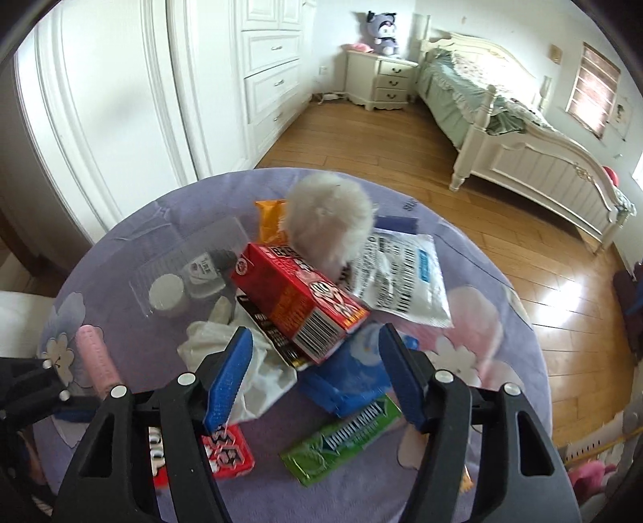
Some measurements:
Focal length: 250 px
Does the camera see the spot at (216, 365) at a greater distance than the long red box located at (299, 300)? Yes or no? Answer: No
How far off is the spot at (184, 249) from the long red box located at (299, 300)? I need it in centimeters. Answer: 14.9 cm
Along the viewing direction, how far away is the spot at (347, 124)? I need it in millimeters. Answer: 1671 mm
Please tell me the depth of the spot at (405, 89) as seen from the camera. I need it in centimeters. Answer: 188.9 cm
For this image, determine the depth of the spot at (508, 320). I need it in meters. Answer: 0.181 m
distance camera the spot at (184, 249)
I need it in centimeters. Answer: 21.8 cm
